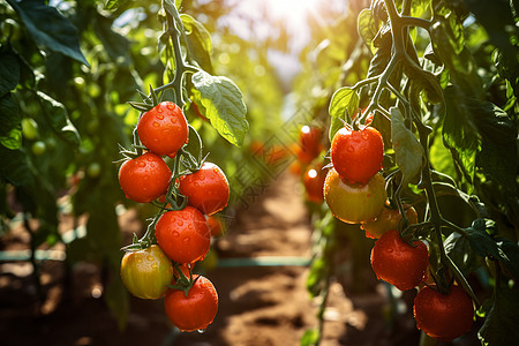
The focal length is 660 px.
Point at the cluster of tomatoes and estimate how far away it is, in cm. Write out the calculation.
Position in the image: (172, 222)
Opposite edges: (163, 102), (181, 330)
Apparent size = √((181 − 163)² + (330 − 102)²) = 229 px
Real size ≈ 18.8 cm
Distance = focal length × real size ÷ apparent size = 660 × 18.8 ÷ 229 = 54.2 cm
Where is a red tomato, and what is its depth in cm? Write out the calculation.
Position in the image: (443, 313)
Opposite edges: (413, 307), (473, 318)
Apparent size = √((473 − 413)² + (318 − 307)²) = 61 px
Real size ≈ 5.1 cm
Distance = focal length × real size ÷ apparent size = 660 × 5.1 ÷ 61 = 55.2 cm
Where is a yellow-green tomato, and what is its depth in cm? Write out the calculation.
Position in the image: (354, 197)
Opposite edges: (324, 193), (384, 202)
Apparent size = √((384 − 324)² + (202 − 193)²) = 61 px
Real size ≈ 5.0 cm
Distance = focal length × real size ÷ apparent size = 660 × 5.0 ÷ 61 = 54.1 cm
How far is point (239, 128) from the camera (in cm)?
54.0
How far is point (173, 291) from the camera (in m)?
0.562
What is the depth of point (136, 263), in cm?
53.4
